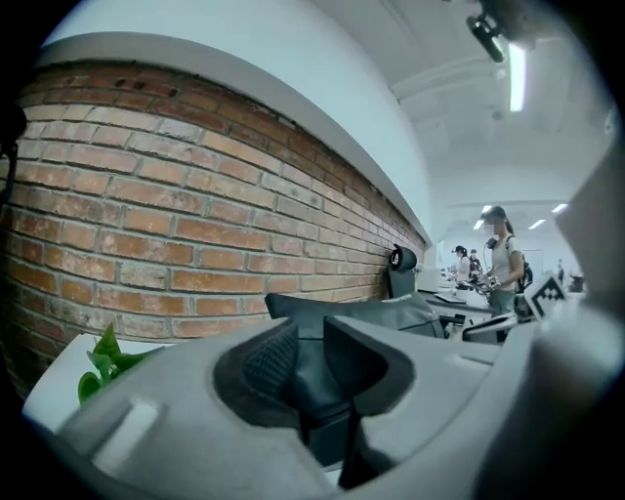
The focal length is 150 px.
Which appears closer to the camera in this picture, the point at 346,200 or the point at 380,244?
the point at 346,200

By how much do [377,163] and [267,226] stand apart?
520 millimetres

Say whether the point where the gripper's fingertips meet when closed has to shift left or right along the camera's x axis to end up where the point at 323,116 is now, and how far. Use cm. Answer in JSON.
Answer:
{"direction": "right", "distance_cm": 2.9}

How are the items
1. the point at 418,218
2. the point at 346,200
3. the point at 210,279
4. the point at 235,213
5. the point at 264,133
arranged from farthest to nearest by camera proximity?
the point at 418,218 → the point at 346,200 → the point at 264,133 → the point at 235,213 → the point at 210,279

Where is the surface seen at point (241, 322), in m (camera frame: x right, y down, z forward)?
(-0.187, 0.203, 0.350)

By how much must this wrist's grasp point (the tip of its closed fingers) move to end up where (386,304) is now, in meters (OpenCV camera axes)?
(0.114, 0.040, 0.107)

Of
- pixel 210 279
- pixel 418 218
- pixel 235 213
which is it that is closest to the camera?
pixel 210 279

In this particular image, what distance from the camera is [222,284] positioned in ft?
1.05

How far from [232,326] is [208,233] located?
245mm

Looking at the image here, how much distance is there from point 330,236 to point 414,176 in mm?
1080

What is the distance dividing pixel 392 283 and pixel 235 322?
0.76 meters

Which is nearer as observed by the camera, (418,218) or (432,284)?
(418,218)

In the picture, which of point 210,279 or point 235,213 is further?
point 235,213

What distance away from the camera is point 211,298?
304mm

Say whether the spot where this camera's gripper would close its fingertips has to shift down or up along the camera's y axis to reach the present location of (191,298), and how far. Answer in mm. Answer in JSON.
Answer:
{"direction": "down", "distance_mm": 64}

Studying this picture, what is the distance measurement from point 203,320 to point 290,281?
0.863 ft

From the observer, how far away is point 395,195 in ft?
2.60

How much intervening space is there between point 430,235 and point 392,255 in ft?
4.03

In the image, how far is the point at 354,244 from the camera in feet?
2.22

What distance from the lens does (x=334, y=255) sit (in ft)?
1.91

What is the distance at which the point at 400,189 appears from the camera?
746 millimetres

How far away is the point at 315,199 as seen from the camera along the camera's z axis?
513 millimetres

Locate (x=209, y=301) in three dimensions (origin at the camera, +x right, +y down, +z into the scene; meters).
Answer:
(-0.243, 0.129, 0.300)

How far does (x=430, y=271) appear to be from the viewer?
4.067ft

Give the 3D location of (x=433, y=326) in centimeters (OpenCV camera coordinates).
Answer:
(20.5, 13.4, 19.0)

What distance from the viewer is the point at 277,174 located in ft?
1.35

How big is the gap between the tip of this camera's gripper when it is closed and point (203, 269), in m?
0.32
